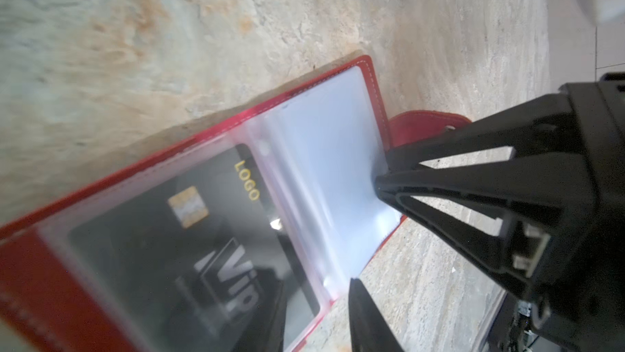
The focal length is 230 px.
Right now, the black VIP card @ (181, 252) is 5.3 cm from the gripper tips.
